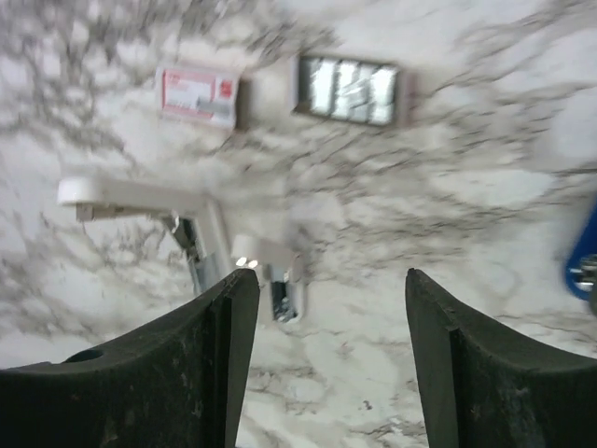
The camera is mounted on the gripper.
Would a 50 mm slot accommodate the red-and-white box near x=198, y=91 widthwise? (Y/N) Y
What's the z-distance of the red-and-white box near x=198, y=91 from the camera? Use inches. About 11 in.
